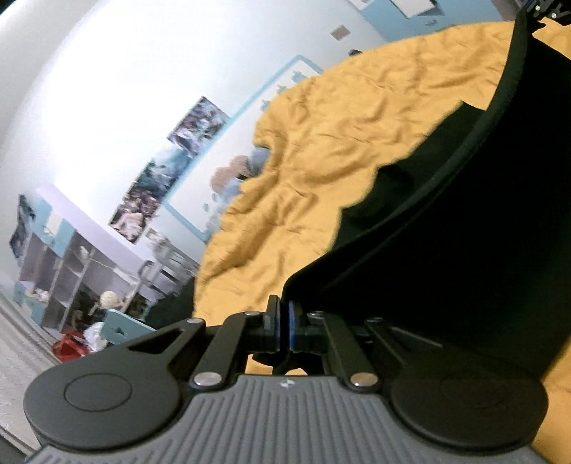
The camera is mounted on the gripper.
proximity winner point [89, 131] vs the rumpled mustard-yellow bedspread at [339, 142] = rumpled mustard-yellow bedspread at [339, 142]
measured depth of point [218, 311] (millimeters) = 678
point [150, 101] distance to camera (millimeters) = 1601
